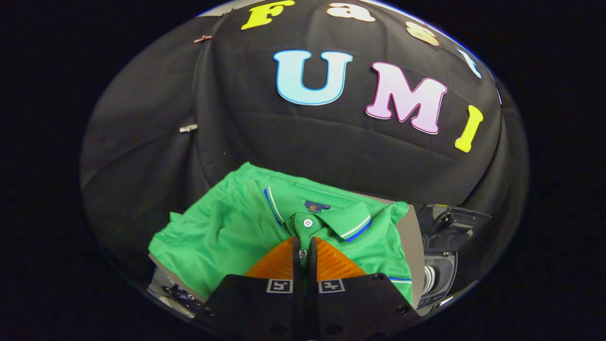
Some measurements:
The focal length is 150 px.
Input: Tell me the distance from the camera to the small metal clip at pixel <188, 128>. No need to be exact.
Output: 67 centimetres
Input: does the camera sit more than 30 centimetres from the surface at <283, 96>
Output: yes
Input: in the picture how much farther away the surface at <194, 187> is than the surface at <285, 84>
No need to be exact.
Output: 30 centimetres
Input: camera to the surface at <386, 168> distance pls
No need to be exact.
Output: 71 centimetres
Input: Camera-to-surface at <291, 255> range? No need to be exact.
Output: 11 centimetres
Input: The surface at <355, 119> further away than the surface at <367, 283>?
Output: yes
Input: From the surface at <386, 168>, how far is the small metal clip at pixel <188, 128>? No need to be exact.
Output: 114 centimetres
